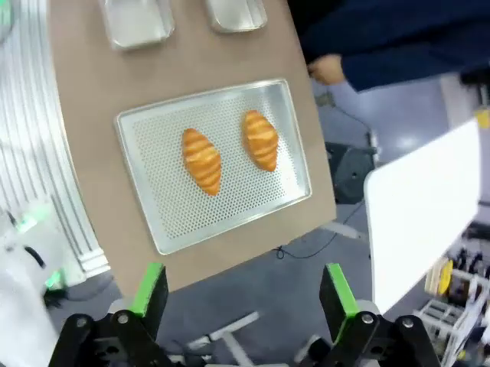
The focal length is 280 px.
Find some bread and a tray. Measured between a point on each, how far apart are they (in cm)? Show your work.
Bread: pixel (201, 156), depth: about 54.0 cm
Tray: pixel (182, 215), depth: about 58.1 cm
Difference across the image: about 13.1 cm
Depth difference = 58.1 - 54.0 = 4.1 cm
Straight-line distance = sqrt(difference across the image^2 + depth difference^2) = sqrt(13.1^2 + 4.1^2) = 13.7 cm
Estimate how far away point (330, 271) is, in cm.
11.8
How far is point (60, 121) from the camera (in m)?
0.556
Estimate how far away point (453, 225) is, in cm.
115.3
